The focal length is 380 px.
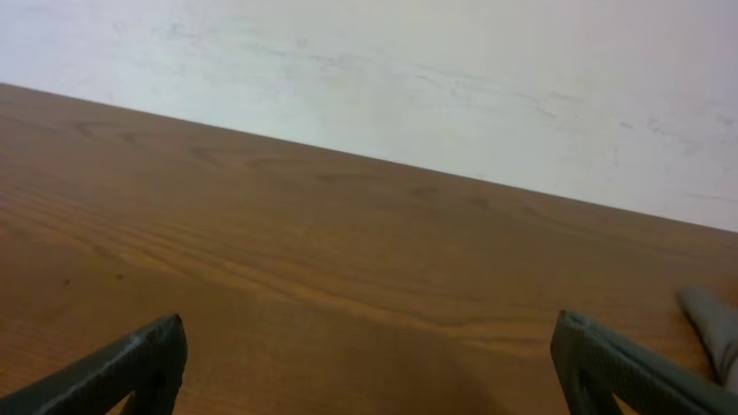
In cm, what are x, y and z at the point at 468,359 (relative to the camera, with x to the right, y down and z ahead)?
(8.4, 12.5, 30.4)

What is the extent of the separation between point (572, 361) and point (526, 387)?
0.24m

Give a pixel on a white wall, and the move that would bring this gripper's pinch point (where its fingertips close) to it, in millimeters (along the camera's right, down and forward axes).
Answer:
(462, 69), offset (138, -228, 433)

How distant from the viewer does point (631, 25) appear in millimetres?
471

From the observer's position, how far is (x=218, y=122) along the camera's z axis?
0.63m

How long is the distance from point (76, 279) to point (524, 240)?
472mm

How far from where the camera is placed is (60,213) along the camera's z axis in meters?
0.38

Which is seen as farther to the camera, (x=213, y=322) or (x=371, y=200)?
(x=371, y=200)

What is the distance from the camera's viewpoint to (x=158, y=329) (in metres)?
0.09

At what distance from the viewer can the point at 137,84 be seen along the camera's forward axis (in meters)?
0.63

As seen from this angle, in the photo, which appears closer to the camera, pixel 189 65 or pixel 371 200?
pixel 371 200

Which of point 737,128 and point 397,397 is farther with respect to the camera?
point 737,128

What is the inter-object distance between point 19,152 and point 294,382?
485 millimetres

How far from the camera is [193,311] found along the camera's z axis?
0.992 ft

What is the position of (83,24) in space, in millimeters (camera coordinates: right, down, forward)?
(-456, -293, 599)

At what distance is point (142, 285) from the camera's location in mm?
318

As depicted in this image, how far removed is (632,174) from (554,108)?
16.0cm

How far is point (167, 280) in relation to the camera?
1.070 ft
